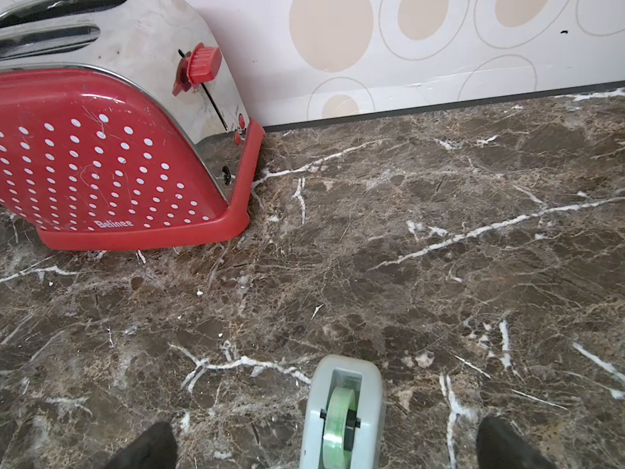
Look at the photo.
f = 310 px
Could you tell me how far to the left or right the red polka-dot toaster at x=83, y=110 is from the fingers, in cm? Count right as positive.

-18.6

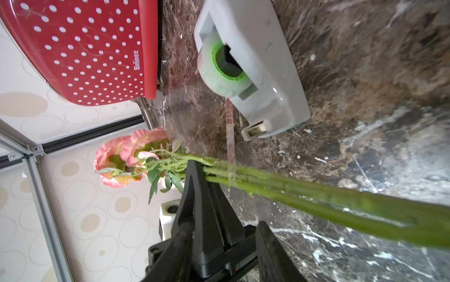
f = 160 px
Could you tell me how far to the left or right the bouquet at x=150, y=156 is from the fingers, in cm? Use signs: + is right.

-9.9

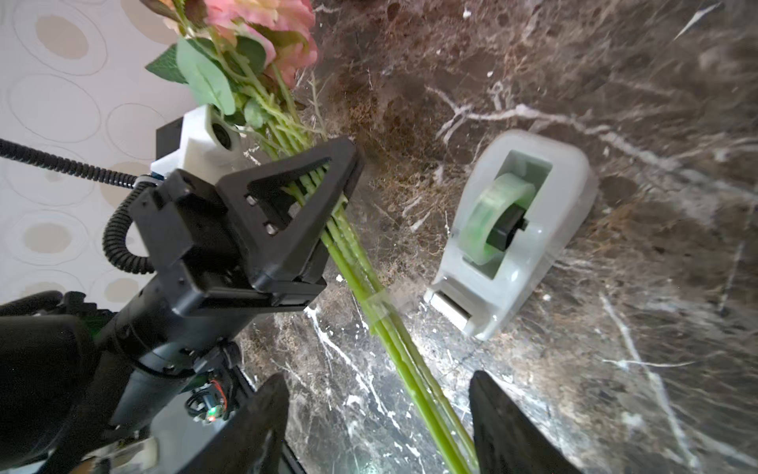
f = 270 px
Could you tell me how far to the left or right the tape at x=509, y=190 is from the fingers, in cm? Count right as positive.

6.6

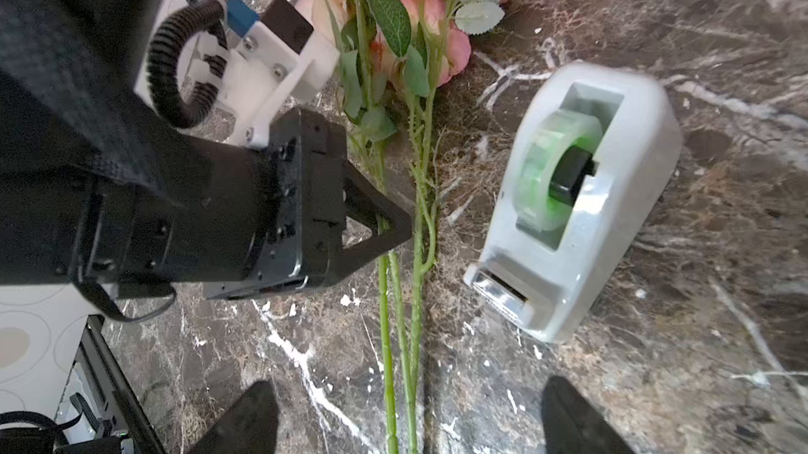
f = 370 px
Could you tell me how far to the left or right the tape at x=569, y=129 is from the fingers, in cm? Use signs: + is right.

6.4

